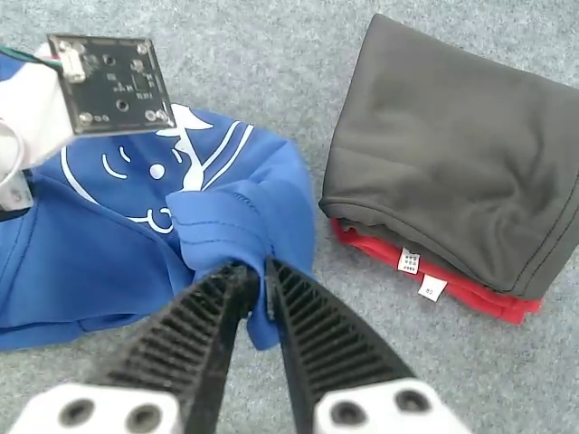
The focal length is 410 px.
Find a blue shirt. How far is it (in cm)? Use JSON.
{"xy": [90, 252], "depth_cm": 24.4}
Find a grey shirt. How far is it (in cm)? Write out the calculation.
Pixel: (451, 171)
Edge pixels: (426, 260), (500, 64)
Span in the image = √((500 - 426)² + (260 - 64)²) = 210 px
Physical span ≈ 13.9 cm
Distance from the camera = focal length · physical span / span in the image = 410 · 13.9 / 210 = 27.1 cm
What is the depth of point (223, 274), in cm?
12.2
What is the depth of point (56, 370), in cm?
26.6
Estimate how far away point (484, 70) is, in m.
0.28
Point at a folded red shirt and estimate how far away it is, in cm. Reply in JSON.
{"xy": [471, 289], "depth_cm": 28.0}
